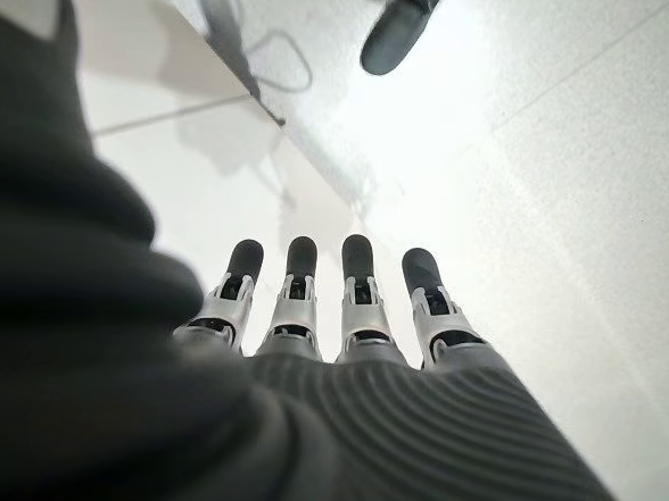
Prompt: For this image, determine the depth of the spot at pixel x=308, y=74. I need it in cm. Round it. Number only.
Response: 54

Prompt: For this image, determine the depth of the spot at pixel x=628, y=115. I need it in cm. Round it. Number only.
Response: 56

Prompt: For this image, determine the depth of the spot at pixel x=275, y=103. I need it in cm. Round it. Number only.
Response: 56

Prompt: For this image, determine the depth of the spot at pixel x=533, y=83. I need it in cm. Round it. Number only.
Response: 55

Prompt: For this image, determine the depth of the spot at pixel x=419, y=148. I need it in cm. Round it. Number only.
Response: 60

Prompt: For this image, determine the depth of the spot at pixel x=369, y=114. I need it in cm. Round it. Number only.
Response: 57

